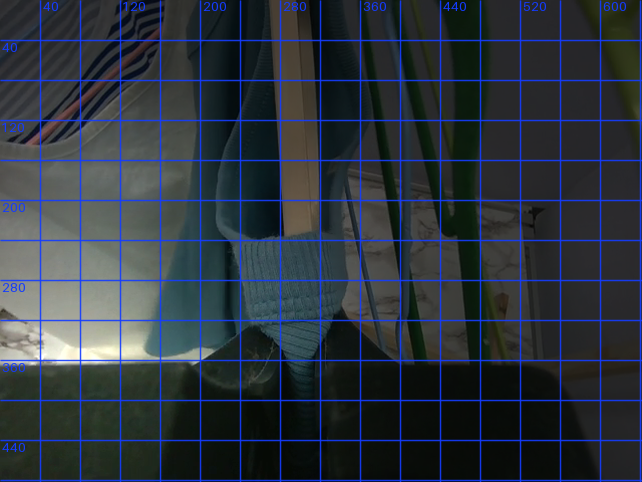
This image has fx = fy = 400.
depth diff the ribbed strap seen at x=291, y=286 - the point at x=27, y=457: 2.6 inches.
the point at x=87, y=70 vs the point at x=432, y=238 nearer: The point at x=87, y=70.
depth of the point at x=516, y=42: 18.0 inches.
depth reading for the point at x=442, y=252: 25.3 inches.
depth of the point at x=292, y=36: 4.1 inches.
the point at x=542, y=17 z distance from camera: 16.8 inches.
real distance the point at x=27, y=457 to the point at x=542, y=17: 21.4 inches.
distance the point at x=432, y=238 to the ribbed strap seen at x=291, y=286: 23.0 inches.
